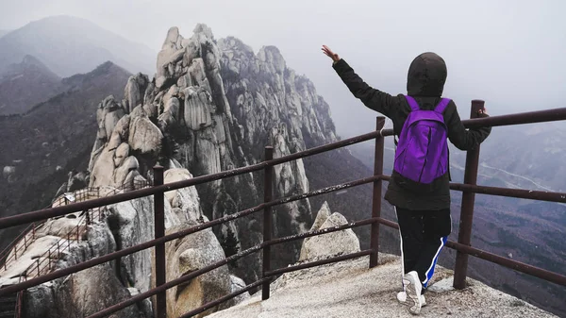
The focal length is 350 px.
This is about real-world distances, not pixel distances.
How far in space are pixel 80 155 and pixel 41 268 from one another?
65.6 metres

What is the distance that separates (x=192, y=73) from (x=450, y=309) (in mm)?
54244

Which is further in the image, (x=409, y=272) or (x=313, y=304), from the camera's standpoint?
(x=313, y=304)

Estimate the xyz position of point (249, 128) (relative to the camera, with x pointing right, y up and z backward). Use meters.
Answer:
(-6.97, 6.28, -73.88)

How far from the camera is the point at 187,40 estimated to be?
60719mm

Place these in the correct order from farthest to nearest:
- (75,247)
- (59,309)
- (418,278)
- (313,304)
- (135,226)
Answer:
(135,226)
(75,247)
(59,309)
(313,304)
(418,278)

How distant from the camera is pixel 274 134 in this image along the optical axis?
64.4 meters

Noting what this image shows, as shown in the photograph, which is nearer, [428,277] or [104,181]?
[428,277]

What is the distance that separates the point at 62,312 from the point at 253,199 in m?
48.9

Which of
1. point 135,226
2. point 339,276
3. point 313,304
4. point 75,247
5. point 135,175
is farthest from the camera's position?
point 135,175

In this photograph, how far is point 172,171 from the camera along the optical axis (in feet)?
95.6

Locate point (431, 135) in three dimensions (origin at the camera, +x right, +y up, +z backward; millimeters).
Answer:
(1139, 181, -2721)

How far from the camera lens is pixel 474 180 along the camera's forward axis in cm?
335

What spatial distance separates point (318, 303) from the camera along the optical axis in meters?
3.74

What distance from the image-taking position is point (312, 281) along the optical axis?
193 inches

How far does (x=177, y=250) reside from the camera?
1027 cm

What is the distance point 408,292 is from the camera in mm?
3211

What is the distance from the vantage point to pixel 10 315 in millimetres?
10102

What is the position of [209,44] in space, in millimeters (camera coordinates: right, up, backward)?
(-12478, 19481, -60562)

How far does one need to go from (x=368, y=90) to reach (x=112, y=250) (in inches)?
611

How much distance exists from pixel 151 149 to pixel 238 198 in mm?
22228

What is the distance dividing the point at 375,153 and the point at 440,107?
142 centimetres

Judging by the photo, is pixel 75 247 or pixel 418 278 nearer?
pixel 418 278
